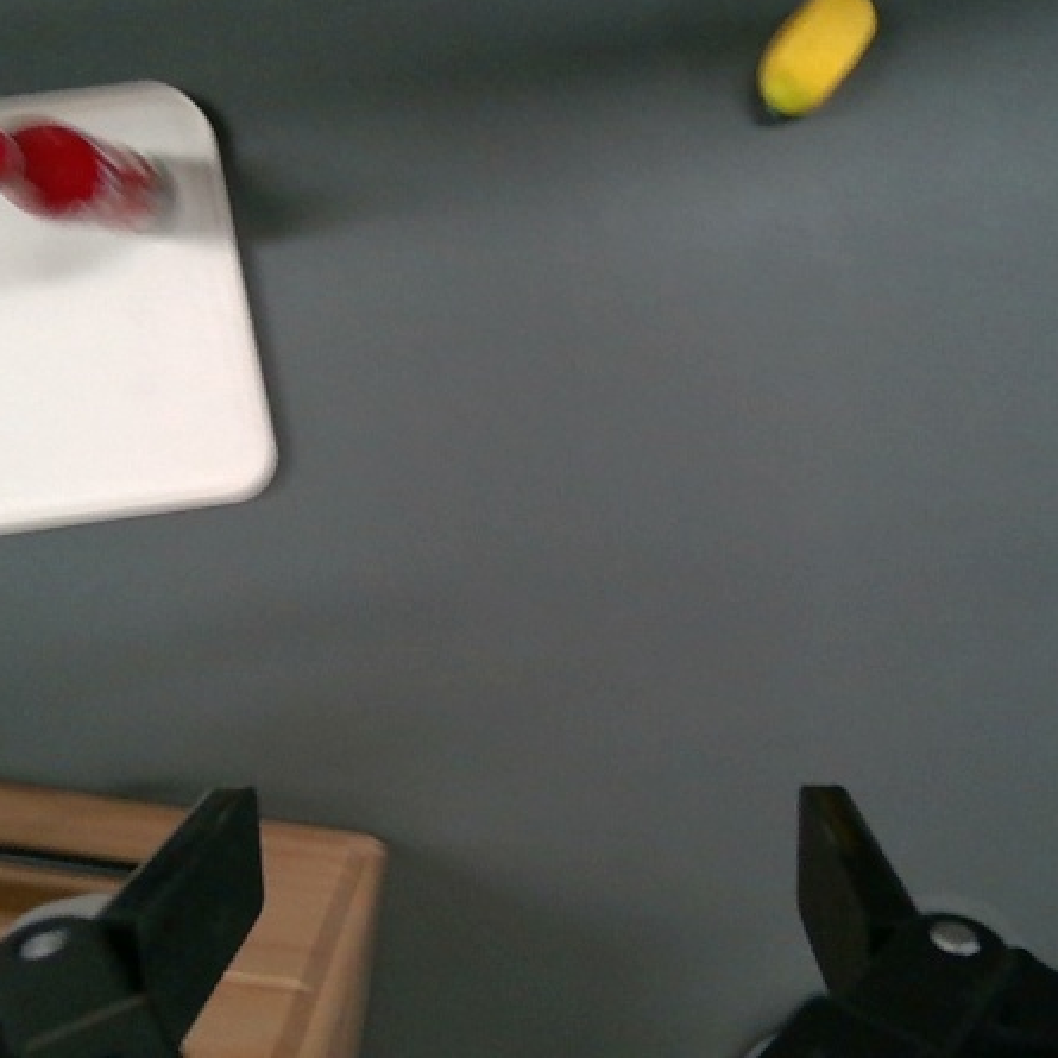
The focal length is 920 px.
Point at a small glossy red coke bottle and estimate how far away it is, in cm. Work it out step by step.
Pixel: (51, 167)
Edges: (31, 212), (60, 124)
Apparent span = sqrt((60 - 31)^2 + (212 - 124)^2) = 93 px
Real span ≈ 4.3 cm
Distance from the camera = focal length * real span / apparent span = 920 * 4.3 / 93 = 42.5 cm
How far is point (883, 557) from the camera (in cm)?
66.6
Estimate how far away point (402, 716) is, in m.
0.665
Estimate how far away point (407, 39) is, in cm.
57.5
